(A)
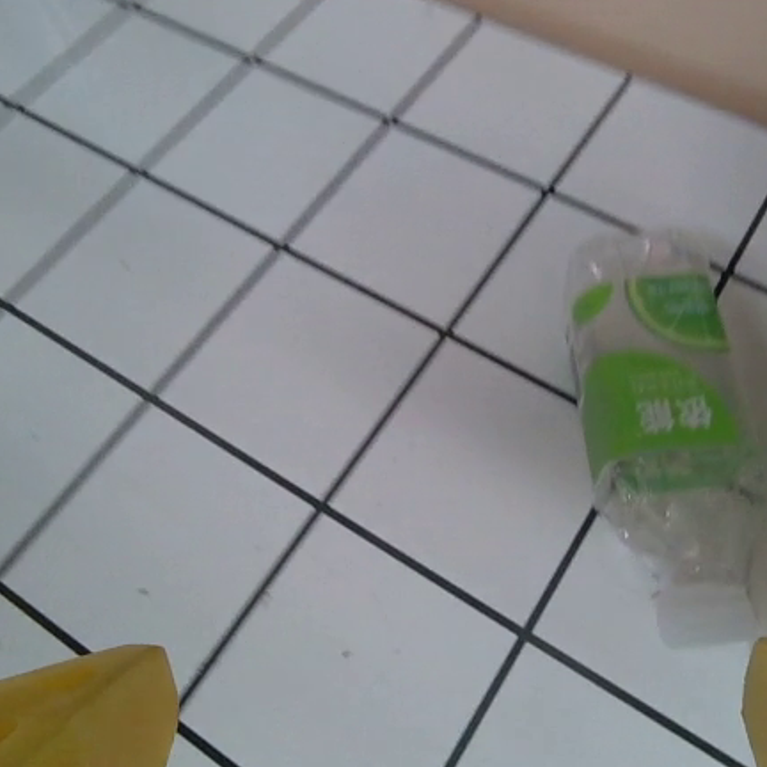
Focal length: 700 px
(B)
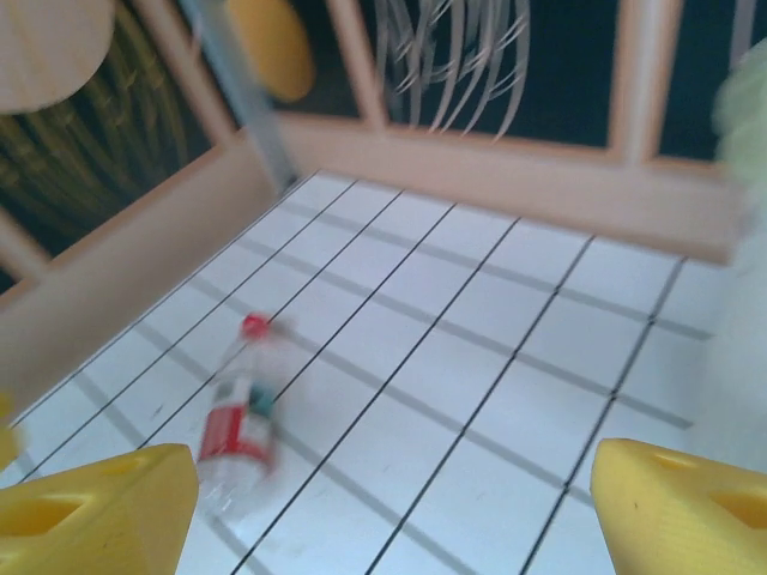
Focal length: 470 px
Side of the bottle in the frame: left.
